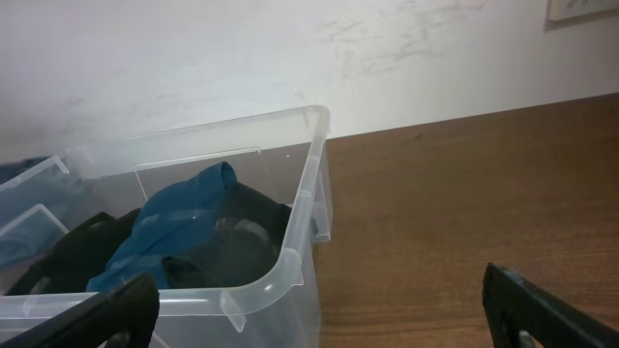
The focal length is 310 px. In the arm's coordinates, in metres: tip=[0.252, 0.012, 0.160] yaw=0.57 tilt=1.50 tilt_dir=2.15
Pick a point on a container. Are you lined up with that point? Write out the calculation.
Container: at (290, 261)
Spot straight below the gripper: below the picture
Gap right in the picture: about -0.017 m
Gap up in the picture: about 0.056 m
Picture right, in the arm's axes = (cos(yaw), sin(yaw)) = (cos(0.57), sin(0.57)) = (0.842, 0.540)
Picture up, in the arm's axes = (-sin(yaw), cos(yaw)) = (-0.540, 0.842)
Move = gap right * picture right + gap up * picture up = -0.017 * (0.842, 0.540) + 0.056 * (-0.540, 0.842) = (-0.045, 0.038) m
Target = tip + move = (0.252, 0.012) + (-0.045, 0.038) = (0.207, 0.050) m
Distance to move = sqrt((-0.045)^2 + 0.038^2) = 0.059 m
Lined up (within 0.02 m)? 0.059 >= 0.02, so no
